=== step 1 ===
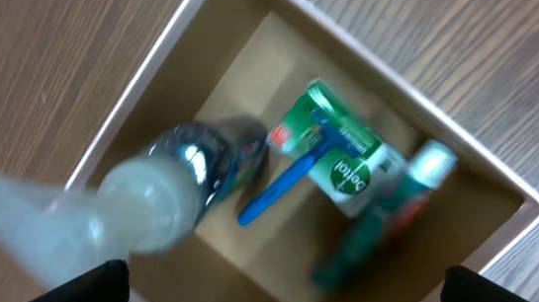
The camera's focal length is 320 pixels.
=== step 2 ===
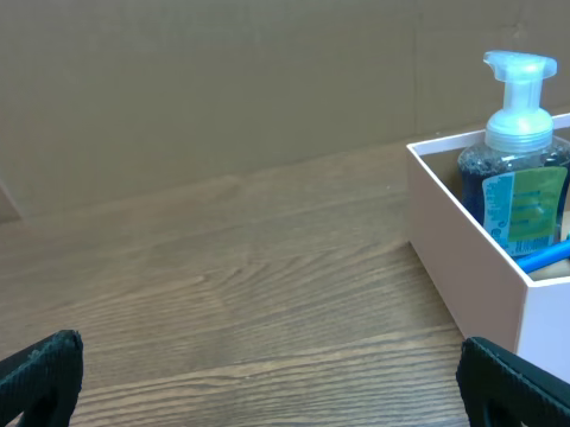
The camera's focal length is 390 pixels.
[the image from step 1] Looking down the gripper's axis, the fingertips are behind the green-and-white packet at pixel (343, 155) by 12.7 centimetres.
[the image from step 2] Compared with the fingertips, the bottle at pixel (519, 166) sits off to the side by 17.8 centimetres right.
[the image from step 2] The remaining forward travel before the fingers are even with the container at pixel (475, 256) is 12.6 centimetres.
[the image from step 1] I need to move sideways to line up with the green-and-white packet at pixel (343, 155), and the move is 3.8 centimetres right.
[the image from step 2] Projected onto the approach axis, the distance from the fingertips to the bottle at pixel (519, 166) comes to 19.2 centimetres.
